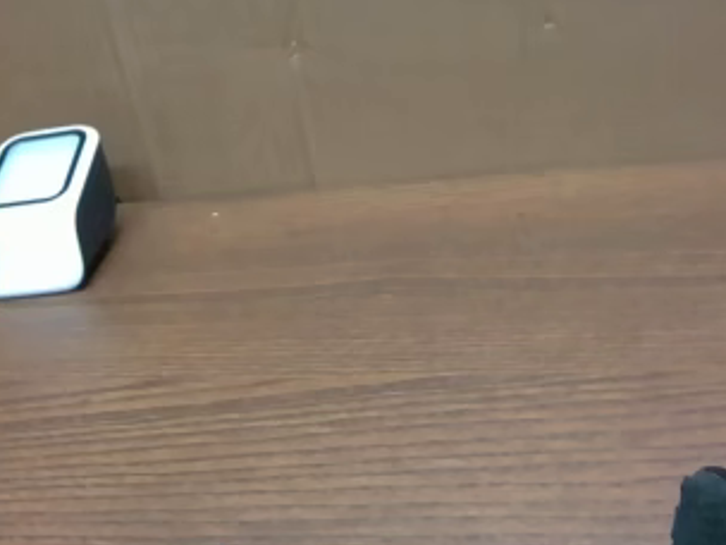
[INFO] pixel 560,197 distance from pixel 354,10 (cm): 20.7
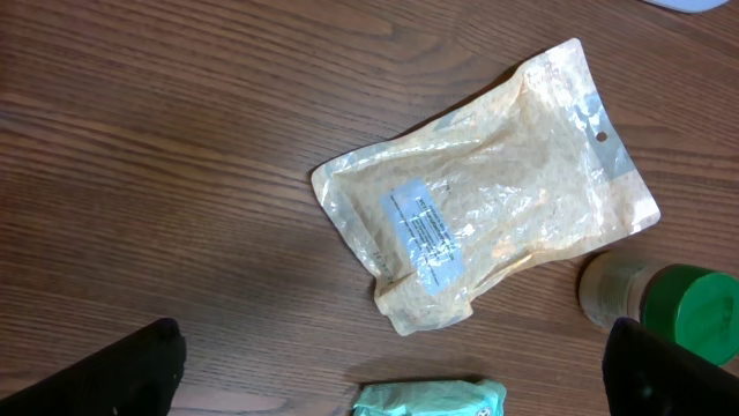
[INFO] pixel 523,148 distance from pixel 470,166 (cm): 4.5
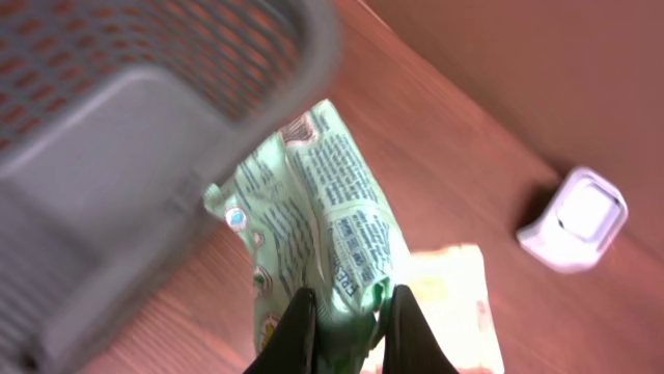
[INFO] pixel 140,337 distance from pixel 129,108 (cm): 28.1
